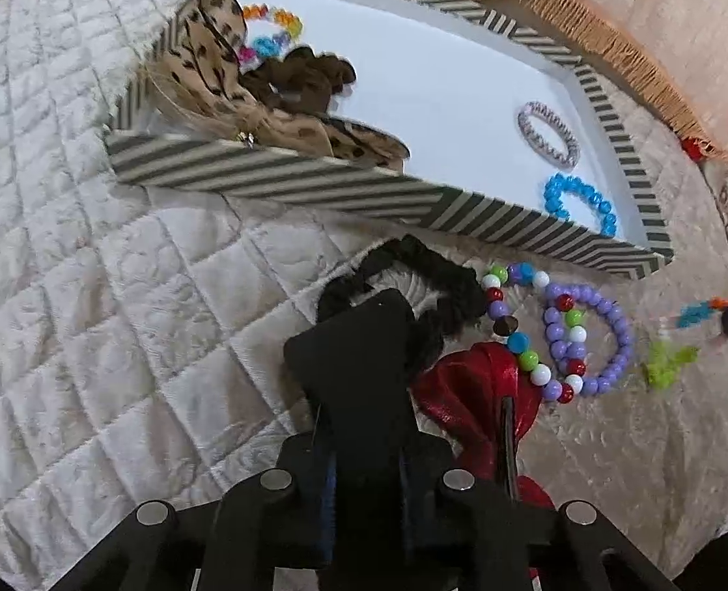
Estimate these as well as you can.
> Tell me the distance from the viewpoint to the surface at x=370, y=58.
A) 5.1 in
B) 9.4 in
B)
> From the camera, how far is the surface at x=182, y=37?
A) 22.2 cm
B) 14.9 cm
B)
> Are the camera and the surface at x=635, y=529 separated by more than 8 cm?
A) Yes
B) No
A)
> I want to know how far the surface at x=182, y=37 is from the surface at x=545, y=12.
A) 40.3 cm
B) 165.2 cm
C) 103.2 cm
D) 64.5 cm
A)
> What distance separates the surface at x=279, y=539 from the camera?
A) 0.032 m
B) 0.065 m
B)
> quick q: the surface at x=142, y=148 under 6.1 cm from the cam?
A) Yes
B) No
B)
